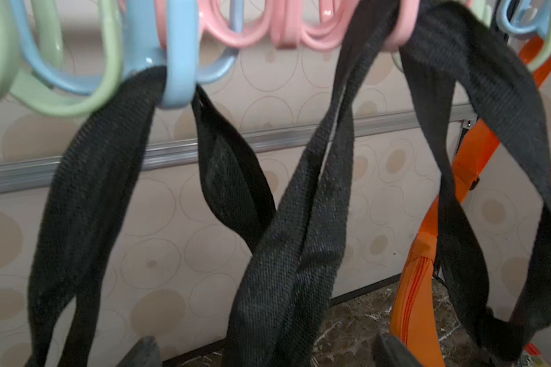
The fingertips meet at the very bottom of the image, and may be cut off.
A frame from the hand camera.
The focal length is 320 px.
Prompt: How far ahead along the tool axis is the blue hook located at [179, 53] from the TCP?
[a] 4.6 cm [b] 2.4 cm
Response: [a] 4.6 cm

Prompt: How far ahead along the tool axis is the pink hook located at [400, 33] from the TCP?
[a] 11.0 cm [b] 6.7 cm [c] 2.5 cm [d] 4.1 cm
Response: [b] 6.7 cm

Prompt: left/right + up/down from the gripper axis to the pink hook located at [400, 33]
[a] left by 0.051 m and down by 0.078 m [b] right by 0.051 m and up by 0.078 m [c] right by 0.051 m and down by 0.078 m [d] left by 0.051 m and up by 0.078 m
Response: [b] right by 0.051 m and up by 0.078 m

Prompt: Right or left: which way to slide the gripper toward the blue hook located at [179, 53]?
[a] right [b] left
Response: [b] left

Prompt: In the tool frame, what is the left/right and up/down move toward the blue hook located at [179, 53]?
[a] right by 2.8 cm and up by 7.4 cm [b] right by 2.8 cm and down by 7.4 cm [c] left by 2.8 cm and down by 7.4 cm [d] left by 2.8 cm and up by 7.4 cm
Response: [d] left by 2.8 cm and up by 7.4 cm

